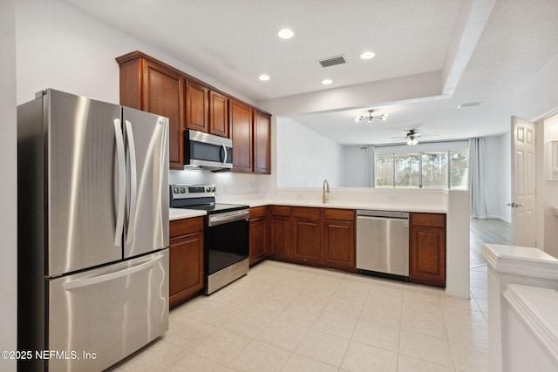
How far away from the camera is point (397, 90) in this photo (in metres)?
3.52

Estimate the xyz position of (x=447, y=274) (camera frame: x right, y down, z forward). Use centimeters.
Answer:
(183, 96, 276)

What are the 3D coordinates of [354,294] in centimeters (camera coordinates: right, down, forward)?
(82, 117, 276)

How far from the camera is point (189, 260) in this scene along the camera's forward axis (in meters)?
2.46

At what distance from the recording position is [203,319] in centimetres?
224

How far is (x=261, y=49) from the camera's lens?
9.22 ft

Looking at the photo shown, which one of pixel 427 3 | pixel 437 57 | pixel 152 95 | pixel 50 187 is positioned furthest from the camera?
pixel 437 57

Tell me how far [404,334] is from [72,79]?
3.45m

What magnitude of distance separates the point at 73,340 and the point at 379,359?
1899mm

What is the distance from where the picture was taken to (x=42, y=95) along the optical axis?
139 cm

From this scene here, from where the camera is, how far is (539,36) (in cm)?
211

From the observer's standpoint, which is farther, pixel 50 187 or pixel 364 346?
pixel 364 346

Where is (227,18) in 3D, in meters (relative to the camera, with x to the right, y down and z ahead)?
(-0.46, -1.50, 2.28)

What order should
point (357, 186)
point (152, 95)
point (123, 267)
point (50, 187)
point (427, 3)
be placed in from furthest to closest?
1. point (357, 186)
2. point (152, 95)
3. point (427, 3)
4. point (123, 267)
5. point (50, 187)

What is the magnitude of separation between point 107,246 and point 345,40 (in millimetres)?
2754

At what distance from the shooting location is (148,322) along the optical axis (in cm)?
184

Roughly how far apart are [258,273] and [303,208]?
3.57 ft

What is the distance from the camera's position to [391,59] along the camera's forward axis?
3004 millimetres

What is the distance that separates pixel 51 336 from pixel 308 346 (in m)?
1.58

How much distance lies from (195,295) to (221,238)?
63cm

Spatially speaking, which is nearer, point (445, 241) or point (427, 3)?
point (427, 3)

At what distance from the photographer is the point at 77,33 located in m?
2.17

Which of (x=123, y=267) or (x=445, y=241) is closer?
(x=123, y=267)
